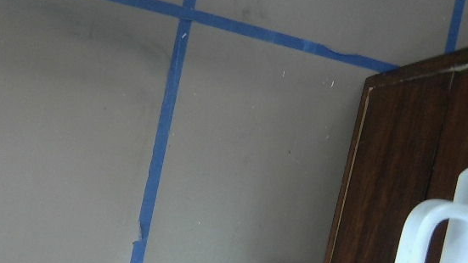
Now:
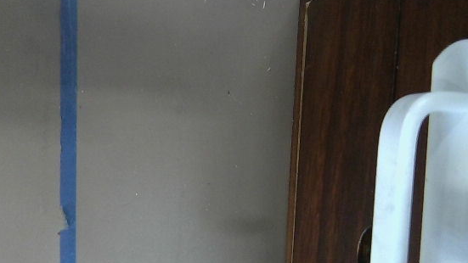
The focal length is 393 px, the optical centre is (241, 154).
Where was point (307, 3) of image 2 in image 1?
[370, 89]
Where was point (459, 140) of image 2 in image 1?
[467, 243]
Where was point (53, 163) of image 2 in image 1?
[141, 187]
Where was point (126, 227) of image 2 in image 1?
[186, 249]
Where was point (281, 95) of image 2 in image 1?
[334, 160]
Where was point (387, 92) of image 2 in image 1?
[422, 185]
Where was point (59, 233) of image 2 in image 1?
[133, 243]
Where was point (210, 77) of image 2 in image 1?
[276, 137]
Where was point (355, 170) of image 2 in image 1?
[386, 242]
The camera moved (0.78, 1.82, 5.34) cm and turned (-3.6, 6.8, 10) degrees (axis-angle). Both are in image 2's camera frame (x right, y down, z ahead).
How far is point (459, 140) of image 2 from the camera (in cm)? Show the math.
Same point in image 1: (467, 243)
Lens distortion: small
With the camera's turn undone = (467, 243) rotated by (3.6, -6.8, -10) degrees = (416, 179)
Shift in x = 416 - 459 = -43 px
Pixels from centre = 416 - 241 = 175 px
Depth = (focal length * move right - pixels from centre * move ahead) / shift = (393 * 0.78 - 175 * 5.34) / (-43) = (306.54 - 934.5) / (-43) = -627.96 / (-43) = 14.6 cm
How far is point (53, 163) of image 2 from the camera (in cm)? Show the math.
Same point in image 1: (141, 187)
Lens distortion: small
With the camera's turn undone = (141, 187) rotated by (3.6, -6.8, -10) degrees = (96, 185)
Shift in x = 96 - 53 = 43 px
Pixels from centre = 96 - 241 = -145 px
Depth = (focal length * move right - pixels from centre * move ahead) / shift = (393 * 0.78 - (-145) * 5.34) / 43 = (306.54 - (-774.3)) / 43 = 1080.84 / 43 = 25.1 cm
